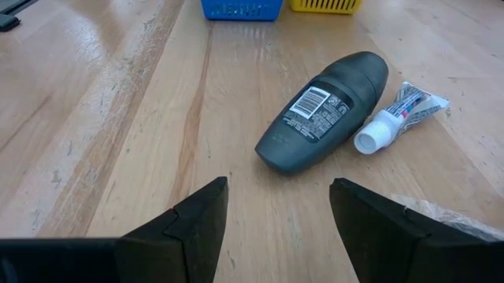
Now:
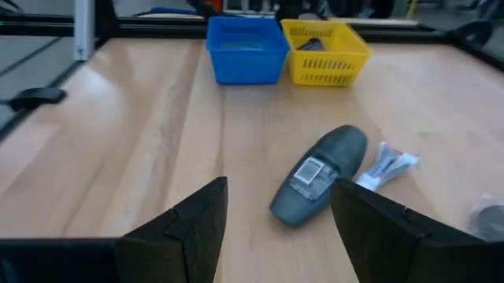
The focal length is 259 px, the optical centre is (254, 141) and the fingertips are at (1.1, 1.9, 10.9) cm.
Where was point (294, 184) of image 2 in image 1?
[289, 118]
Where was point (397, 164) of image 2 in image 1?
[424, 105]
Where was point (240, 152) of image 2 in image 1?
[225, 91]
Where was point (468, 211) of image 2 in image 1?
out of view
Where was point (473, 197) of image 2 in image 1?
out of view
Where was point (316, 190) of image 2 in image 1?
[318, 126]
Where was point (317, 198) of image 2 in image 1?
[320, 137]
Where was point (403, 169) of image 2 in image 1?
[431, 113]
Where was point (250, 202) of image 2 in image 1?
[233, 145]
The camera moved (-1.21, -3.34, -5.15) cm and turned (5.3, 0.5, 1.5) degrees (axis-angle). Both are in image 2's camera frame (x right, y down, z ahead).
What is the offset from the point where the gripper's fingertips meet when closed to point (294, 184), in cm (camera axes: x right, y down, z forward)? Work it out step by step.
Match in image 1: (289, 118)
Lens distortion: small
With the camera's turn undone = (289, 118) rotated by (-5.3, -0.5, -1.5) degrees = (286, 141)
Parallax in y = 141 − 184 = -43 px
Pixels from centre = 141 − 141 = 0 px
Depth = (focal length × move down − pixels from centre × move ahead) / parallax = (259 × (-3.34) − 0 × (-5.15)) / (-43) = (-865.06 − 0) / (-43) = -865.06 / (-43) = 20.1 cm
Right of the camera = (x − centre x) × depth / focal length = (294 − 254) × 20.1 / 259 = 3.1 cm
Down from the camera = (y − centre y) × depth / focal length = (184 − 141) × 20.1 / 259 = 3.3 cm
From the fingertips = (right, down, depth) − fingertips = (3.1, 3.3, 20.1) − (1.1, 1.9, 10.9) = (2.0, 1.4, 9.2) cm
Between the fingers? no
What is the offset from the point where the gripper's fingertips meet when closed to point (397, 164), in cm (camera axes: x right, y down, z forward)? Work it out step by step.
Match in image 1: (424, 105)
Lens distortion: small
With the camera's turn undone = (424, 105) rotated by (-5.3, -0.5, -1.5) degrees = (419, 125)
Parallax in y = 125 − 164 = -39 px
Pixels from centre = 125 − 141 = -16 px
Depth = (focal length × move down − pixels from centre × move ahead) / parallax = (259 × (-3.34) − (-16) × (-5.15)) / (-39) = (-865.06 − 82.4) / (-39) = -947.46 / (-39) = 24.3 cm
Right of the camera = (x − centre x) × depth / focal length = (397 − 254) × 24.3 / 259 = 13.4 cm
Down from the camera = (y − centre y) × depth / focal length = (164 − 141) × 24.3 / 259 = 2.2 cm
From the fingertips = (right, down, depth) − fingertips = (13.4, 2.2, 24.3) − (1.1, 1.9, 10.9) = (12.3, 0.3, 13.4) cm
Between the fingers? no
